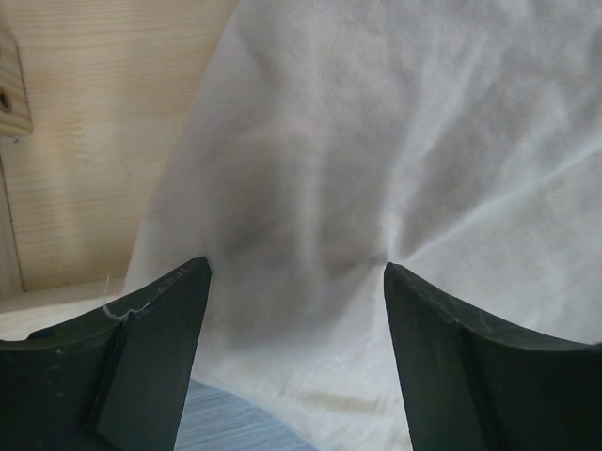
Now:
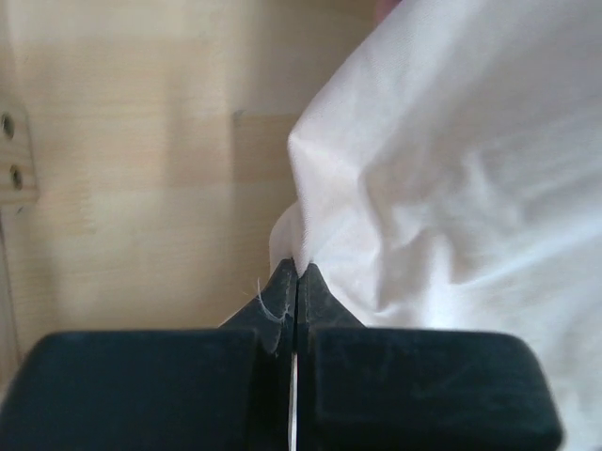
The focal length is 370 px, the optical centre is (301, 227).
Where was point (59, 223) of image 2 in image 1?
[55, 153]
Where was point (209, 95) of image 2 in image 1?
[194, 20]
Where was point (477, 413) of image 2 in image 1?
on the gripper
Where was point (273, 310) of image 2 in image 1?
on the gripper
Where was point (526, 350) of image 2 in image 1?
on the gripper
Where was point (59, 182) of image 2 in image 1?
[52, 113]
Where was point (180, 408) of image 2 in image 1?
on the gripper
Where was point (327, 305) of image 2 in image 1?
on the gripper
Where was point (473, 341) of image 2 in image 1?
on the gripper
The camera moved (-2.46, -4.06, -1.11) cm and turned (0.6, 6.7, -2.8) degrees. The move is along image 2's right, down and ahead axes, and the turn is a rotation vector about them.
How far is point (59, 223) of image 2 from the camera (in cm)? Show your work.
Match in image 1: (55, 153)
Lens distortion: small
With the camera's turn undone = (55, 153) rotated by (-0.6, -6.7, 2.8) degrees = (-8, 136)
Parallax in y = 136 - 223 = -87 px
Pixels from centre = 136 - 227 = -91 px
Depth = (focal length × move down - pixels from centre × move ahead) / parallax = (370 × (-4.06) - (-91) × (-1.11)) / (-87) = (-1502.2 - 101.01) / (-87) = -1603.21 / (-87) = 18.4 cm
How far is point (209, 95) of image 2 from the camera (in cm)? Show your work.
Match in image 1: (194, 20)
Lens distortion: small
With the camera's turn undone = (194, 20) rotated by (-0.6, -6.7, 2.8) degrees = (157, 11)
Parallax in y = 11 - 95 = -84 px
Pixels from centre = 11 - 227 = -216 px
Depth = (focal length × move down - pixels from centre × move ahead) / parallax = (370 × (-4.06) - (-216) × (-1.11)) / (-84) = (-1502.2 - 239.76) / (-84) = -1741.96 / (-84) = 20.7 cm
